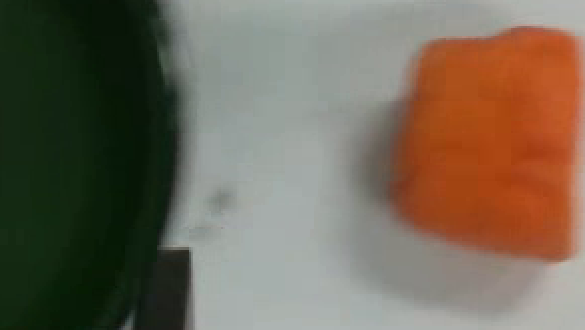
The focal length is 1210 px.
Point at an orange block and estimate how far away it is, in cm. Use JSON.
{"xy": [487, 149], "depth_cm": 32.0}
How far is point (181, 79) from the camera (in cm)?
34.7
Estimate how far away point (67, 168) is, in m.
0.36
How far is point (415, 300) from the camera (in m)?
0.36
